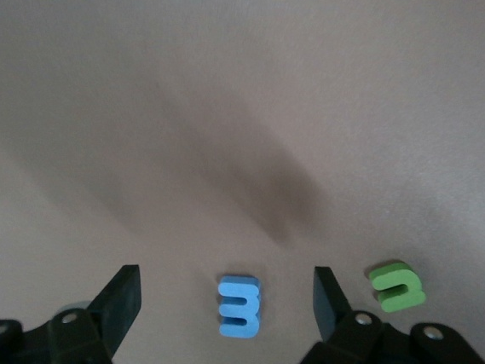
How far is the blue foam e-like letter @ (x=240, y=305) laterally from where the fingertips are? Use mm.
right 6
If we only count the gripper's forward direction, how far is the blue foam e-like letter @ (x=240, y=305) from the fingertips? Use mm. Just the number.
25
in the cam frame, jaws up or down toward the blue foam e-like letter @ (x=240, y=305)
down
